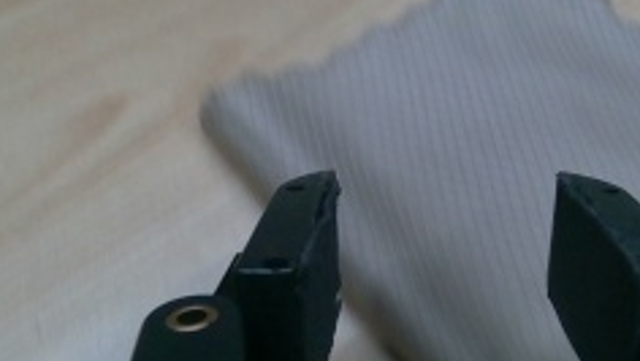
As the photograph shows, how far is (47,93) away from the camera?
16.9 cm

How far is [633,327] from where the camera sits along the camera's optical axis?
2.66 inches

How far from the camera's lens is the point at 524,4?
17.8 centimetres

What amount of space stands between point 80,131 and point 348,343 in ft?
0.296

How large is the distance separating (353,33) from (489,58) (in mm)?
40

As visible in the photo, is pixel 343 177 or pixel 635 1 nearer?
pixel 343 177

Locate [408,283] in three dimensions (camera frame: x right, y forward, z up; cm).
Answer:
(2.0, 13.3, -2.4)

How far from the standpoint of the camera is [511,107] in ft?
0.517

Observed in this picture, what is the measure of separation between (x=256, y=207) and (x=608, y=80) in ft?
0.344

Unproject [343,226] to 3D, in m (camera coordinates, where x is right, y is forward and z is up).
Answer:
(0.006, 0.142, -0.011)

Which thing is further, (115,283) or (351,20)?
(351,20)

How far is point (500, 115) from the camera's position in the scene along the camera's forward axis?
0.156 metres

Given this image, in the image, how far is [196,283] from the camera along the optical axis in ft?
0.450

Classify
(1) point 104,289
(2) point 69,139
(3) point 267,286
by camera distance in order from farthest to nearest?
(2) point 69,139, (1) point 104,289, (3) point 267,286

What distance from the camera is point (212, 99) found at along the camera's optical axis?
0.541ft

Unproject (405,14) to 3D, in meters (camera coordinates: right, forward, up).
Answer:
(0.026, 0.177, 0.050)

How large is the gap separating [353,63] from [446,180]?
0.149 ft

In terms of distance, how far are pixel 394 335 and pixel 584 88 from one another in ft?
0.293

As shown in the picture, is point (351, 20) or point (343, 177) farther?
point (351, 20)

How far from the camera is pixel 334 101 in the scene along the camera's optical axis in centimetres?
16.2

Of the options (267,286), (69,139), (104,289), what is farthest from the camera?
(69,139)

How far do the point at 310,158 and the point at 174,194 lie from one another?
34 mm

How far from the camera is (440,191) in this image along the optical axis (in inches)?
5.72
